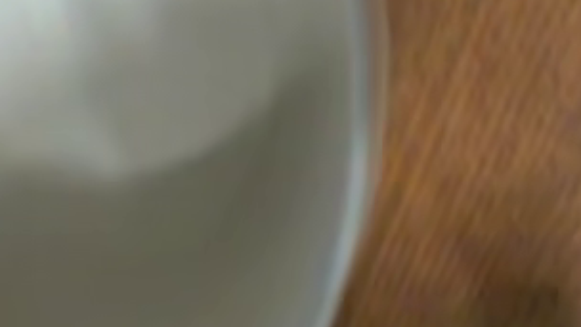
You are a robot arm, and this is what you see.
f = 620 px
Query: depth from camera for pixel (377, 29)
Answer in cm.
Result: 13.0
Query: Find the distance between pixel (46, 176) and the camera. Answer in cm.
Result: 19.0
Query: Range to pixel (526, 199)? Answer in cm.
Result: 12.3
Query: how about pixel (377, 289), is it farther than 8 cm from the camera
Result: yes
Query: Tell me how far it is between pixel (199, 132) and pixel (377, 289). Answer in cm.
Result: 5.9
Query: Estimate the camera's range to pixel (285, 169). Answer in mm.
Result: 148
